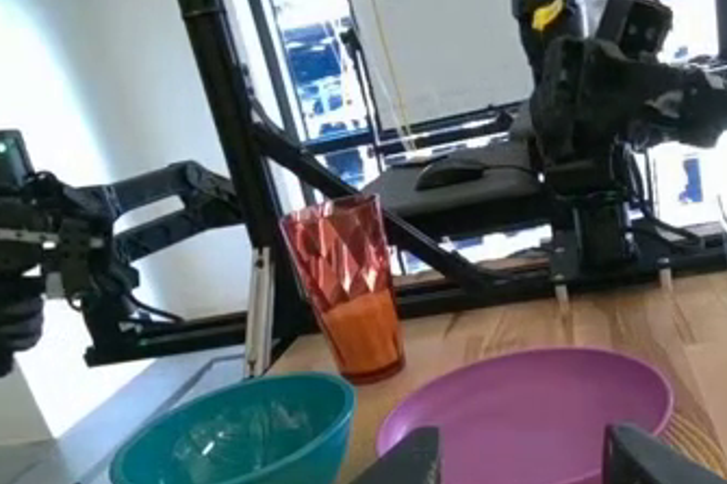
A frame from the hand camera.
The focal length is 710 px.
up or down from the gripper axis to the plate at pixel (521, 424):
down
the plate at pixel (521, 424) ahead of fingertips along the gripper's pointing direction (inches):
14
